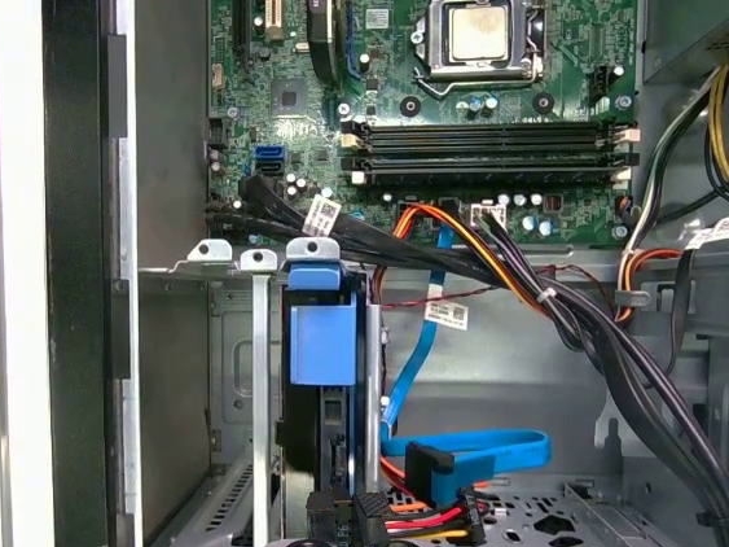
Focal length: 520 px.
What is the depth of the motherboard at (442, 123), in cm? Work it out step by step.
True size ≈ 24.1 cm
Edges: (209, 123), (633, 123)
Size in pixels = 633 - 209 = 424 px
Distance from the camera = focal length · true size / size in pixels = 520 · 24.1 / 424 = 29.6 cm
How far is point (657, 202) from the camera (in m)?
0.28
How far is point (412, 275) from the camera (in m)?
0.31
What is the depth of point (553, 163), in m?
0.28
